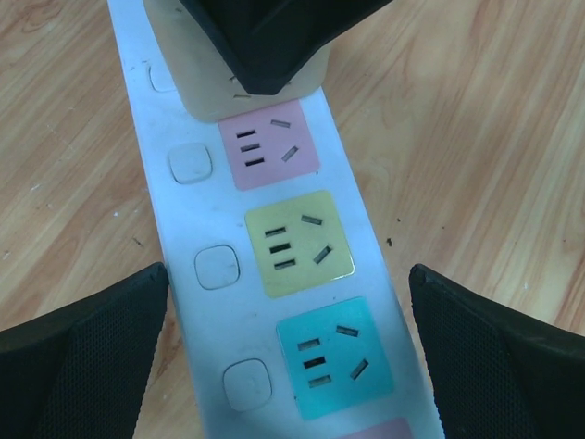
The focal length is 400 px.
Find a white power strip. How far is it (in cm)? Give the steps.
Position in the image: (306, 371)
Edges: (161, 242), (360, 196)
Span in pixels = sqrt((360 - 161)^2 + (242 - 196)^2) = 204 px
True span ≈ 7.6 cm
Depth = focal length * true span / span in pixels = 400 * 7.6 / 204 = 14.9 cm
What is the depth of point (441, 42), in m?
0.207
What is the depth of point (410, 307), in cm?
17.2
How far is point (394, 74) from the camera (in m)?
0.201
